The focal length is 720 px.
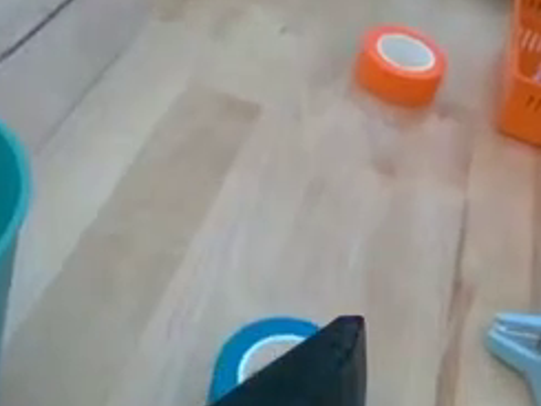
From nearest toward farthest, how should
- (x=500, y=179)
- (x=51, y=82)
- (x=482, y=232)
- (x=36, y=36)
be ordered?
(x=36, y=36)
(x=51, y=82)
(x=482, y=232)
(x=500, y=179)

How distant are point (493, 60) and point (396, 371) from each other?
31.4cm

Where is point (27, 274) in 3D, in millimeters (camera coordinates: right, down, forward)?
(-105, 32, 352)

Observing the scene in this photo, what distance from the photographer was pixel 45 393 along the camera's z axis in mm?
313

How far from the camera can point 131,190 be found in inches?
15.66

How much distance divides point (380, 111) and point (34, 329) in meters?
0.255

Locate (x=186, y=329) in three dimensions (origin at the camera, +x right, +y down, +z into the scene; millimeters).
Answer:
(-36, 58, 343)

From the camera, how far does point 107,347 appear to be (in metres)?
0.331

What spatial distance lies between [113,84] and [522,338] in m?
0.277

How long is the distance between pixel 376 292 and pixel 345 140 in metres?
0.118

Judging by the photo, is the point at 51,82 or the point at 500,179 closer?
the point at 51,82

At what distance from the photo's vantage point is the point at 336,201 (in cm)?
41.6

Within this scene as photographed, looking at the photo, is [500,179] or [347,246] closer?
[347,246]

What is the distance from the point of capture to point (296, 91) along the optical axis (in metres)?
0.480

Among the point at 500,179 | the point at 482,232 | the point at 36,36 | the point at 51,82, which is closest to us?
the point at 36,36

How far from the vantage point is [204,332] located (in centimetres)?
34.3

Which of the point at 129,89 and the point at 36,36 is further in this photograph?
the point at 129,89

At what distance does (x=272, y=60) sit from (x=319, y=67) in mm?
32

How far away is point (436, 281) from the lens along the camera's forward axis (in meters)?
0.387

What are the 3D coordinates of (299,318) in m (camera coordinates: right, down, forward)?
(0.015, 0.057, 0.357)

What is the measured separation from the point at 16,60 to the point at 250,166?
0.453 feet

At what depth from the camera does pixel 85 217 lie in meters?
0.380

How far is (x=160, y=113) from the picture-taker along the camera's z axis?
44.3 centimetres
